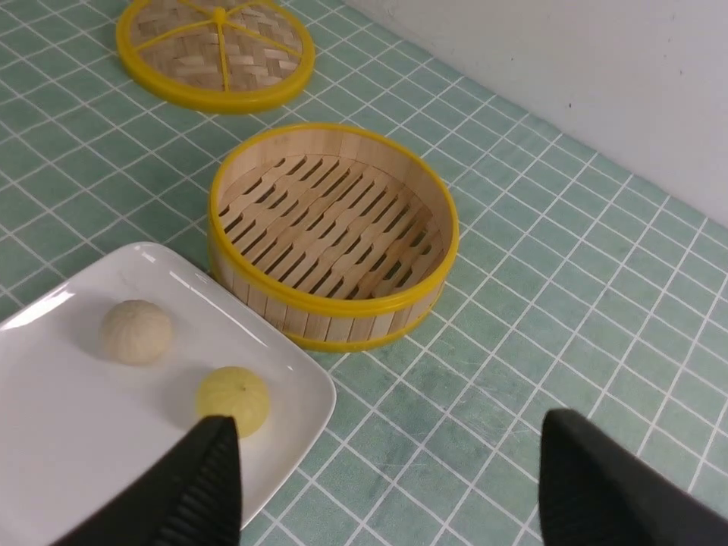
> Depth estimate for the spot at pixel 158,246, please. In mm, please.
Roughly 588 millimetres.
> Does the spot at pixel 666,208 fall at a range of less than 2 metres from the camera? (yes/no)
Yes.
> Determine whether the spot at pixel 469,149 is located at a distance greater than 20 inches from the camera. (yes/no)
Yes.
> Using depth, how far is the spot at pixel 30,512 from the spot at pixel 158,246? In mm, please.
It's about 229 millimetres.
